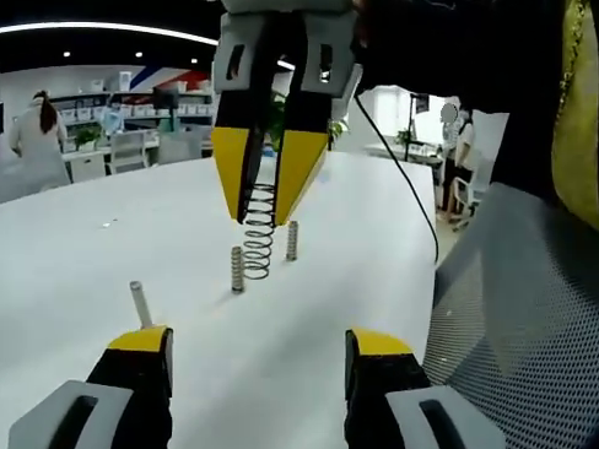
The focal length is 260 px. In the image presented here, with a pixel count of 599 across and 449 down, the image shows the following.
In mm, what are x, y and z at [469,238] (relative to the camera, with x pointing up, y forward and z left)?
(-25, 337, -263)

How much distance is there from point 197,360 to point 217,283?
0.405ft

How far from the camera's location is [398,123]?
4.419m

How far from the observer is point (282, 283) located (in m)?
0.323

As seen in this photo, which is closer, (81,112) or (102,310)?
(102,310)

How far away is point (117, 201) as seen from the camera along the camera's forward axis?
22.66 inches

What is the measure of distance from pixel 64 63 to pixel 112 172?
3.665m

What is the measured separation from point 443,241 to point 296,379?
2.692m

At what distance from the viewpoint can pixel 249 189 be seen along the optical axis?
5.13 inches

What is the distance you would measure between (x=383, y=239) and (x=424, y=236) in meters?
0.104

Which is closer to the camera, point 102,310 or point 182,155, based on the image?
point 102,310

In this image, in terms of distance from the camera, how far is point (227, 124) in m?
0.122

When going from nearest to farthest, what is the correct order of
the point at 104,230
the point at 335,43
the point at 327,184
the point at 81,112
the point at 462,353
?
the point at 335,43
the point at 462,353
the point at 104,230
the point at 327,184
the point at 81,112

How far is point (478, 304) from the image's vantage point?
24.4 centimetres

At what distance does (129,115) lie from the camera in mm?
4284

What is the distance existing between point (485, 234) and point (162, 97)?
14.596 feet

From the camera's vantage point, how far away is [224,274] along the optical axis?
33.0cm

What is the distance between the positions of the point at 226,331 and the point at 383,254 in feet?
0.934

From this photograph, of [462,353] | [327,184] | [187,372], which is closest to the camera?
[187,372]

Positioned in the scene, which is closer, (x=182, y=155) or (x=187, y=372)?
(x=187, y=372)

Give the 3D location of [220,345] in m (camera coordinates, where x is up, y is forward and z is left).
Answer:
(-0.114, 0.215, 0.070)

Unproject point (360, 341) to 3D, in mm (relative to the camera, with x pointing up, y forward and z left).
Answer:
(-48, 98, -26)

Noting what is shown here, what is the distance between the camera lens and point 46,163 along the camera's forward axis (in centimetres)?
89.5
